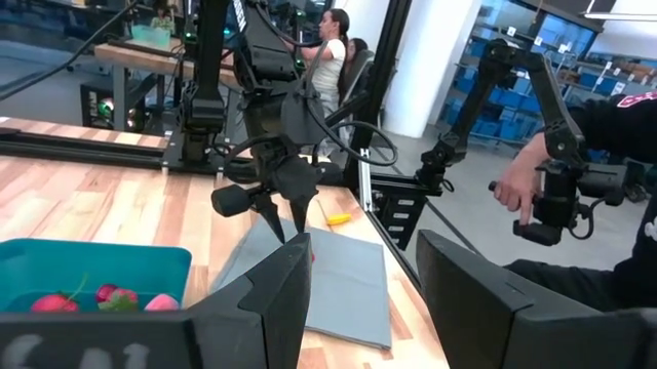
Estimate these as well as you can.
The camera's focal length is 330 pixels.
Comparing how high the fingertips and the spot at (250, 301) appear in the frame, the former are higher.
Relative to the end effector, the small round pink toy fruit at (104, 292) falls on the left.
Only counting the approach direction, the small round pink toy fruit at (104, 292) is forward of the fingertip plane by 20.9 centimeters.
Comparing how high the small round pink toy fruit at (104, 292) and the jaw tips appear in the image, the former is lower.
